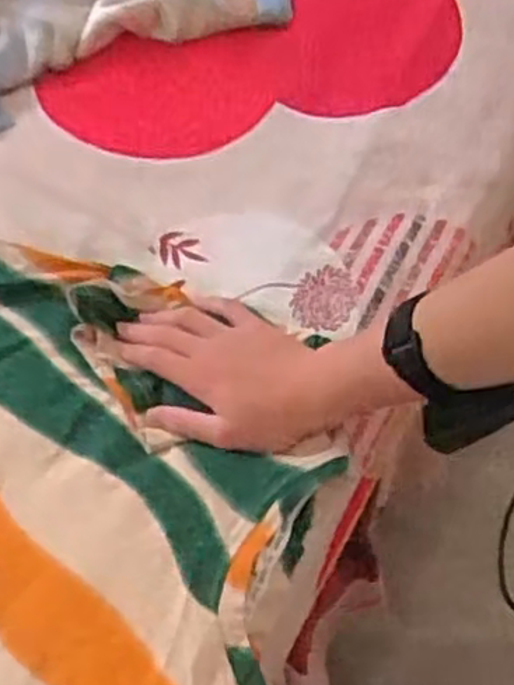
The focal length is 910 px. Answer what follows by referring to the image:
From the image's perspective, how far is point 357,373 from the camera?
0.61 m

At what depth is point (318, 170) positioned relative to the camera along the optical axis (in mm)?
793

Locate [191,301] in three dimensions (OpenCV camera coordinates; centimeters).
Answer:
(-5.1, -2.9, 74.1)

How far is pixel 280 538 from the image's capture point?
609 millimetres

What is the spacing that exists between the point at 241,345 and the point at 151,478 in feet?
0.39

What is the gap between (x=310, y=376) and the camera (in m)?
0.63

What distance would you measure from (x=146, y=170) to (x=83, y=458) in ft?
0.88

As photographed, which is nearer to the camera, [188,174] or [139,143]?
[188,174]

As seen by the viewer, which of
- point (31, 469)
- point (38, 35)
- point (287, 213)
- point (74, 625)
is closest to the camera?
point (74, 625)

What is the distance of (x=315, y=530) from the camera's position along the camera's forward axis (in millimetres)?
635

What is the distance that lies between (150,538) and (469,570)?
65.0 centimetres

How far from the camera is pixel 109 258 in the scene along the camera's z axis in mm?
763

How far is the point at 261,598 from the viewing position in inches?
23.12

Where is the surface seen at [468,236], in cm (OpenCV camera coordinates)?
(17.5, -8.5, 76.1)

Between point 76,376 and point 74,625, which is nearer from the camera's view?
point 74,625

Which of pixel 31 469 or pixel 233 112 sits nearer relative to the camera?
pixel 31 469

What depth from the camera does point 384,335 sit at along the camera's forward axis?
0.60 metres

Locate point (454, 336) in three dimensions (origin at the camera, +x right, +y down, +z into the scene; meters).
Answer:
(0.118, -0.002, 0.543)

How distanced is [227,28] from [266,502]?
489 millimetres

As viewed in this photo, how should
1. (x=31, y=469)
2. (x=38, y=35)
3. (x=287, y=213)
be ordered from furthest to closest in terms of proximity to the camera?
(x=38, y=35) → (x=287, y=213) → (x=31, y=469)

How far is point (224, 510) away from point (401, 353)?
0.536 ft

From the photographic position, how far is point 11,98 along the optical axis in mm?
878

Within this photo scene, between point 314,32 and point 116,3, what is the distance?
185 mm
